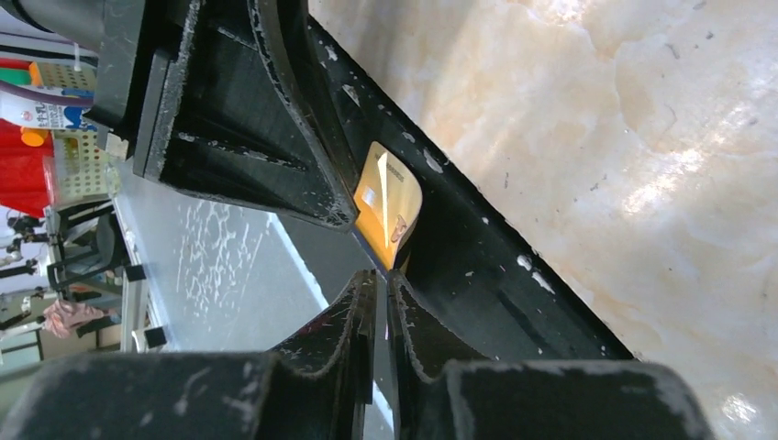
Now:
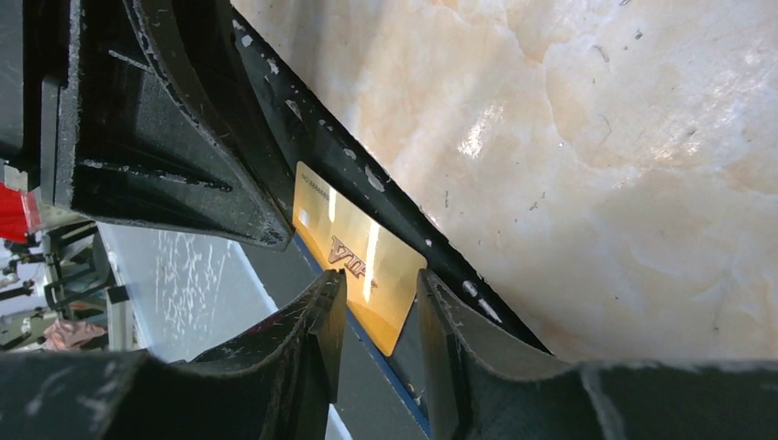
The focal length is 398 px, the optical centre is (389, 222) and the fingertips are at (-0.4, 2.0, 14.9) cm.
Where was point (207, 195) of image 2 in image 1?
[283, 174]
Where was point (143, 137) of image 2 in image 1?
[230, 114]
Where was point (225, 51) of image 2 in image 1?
[304, 35]
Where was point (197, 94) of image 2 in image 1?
[288, 74]
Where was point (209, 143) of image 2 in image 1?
[296, 122]
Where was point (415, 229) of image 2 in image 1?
[471, 208]
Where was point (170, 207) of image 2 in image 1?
[244, 184]
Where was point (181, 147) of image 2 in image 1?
[264, 125]
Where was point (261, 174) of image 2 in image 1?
[333, 155]
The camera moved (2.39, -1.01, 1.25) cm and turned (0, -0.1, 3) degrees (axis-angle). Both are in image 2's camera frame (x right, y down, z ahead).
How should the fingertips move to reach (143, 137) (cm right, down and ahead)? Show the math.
Match in image 1: (230, 114)
Lens distortion: small
With the camera's turn undone = (230, 114) rotated by (0, 0.1, -3) degrees = (225, 123)
Shift in x = 225 - 143 = 82 px
Pixels from centre = 225 - 389 = -164 px
Depth = (focal length * move right - pixels from centre * move ahead) / shift = (398 * 2.39 - (-164) * 1.25) / 82 = (951.22 - (-205)) / 82 = 1156.22 / 82 = 14.1 cm
Right of the camera = (x - centre x) * depth / focal length = (143 - 389) * 14.1 / 398 = -8.7 cm
Down from the camera = (y - centre y) * depth / focal length = (137 - 222) * 14.1 / 398 = -3.0 cm
From the fingertips = (right, down, depth) - fingertips = (-8.7, -3.0, 14.1) - (-0.4, 2.0, 14.9) = (-8.3, -5.0, -0.8) cm
Between the fingers? no
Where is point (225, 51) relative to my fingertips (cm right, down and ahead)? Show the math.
Match in image 1: (304, 35)
Lens distortion: small
With the camera's turn undone = (304, 35) rotated by (0, 0.1, -3) degrees = (295, 40)
Shift in x = 295 - 225 = 70 px
Pixels from centre = 295 - 389 = -94 px
Depth = (focal length * move right - pixels from centre * move ahead) / shift = (398 * 2.39 - (-94) * 1.25) / 70 = (951.22 - (-117.5)) / 70 = 1068.72 / 70 = 15.3 cm
Right of the camera = (x - centre x) * depth / focal length = (225 - 389) * 15.3 / 398 = -6.3 cm
Down from the camera = (y - centre y) * depth / focal length = (51 - 222) * 15.3 / 398 = -6.6 cm
From the fingertips = (right, down, depth) - fingertips = (-6.3, -6.6, 15.3) - (-0.4, 2.0, 14.9) = (-5.9, -8.6, 0.4) cm
Between the fingers? no
